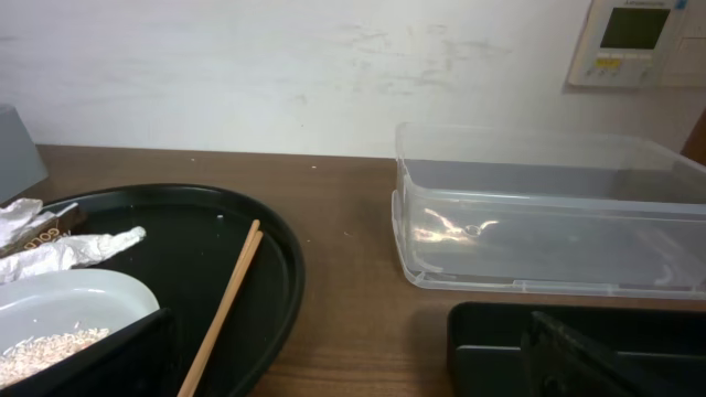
[request] State the distance between the gripper fingertips and the chopstick at (222, 314).
Options: 39 centimeters | 23 centimeters
[reply] 23 centimeters
[request] Forward gap along the gripper's axis between gripper tips and the shallow black tray at (194, 218)?
Options: 31 centimeters | 57 centimeters
[reply] 31 centimeters
[request] What left-right shift would put the TCP in line with the shallow black tray at (194, 218)?
Options: left 19 centimeters | right 19 centimeters
[reply] left 19 centimeters
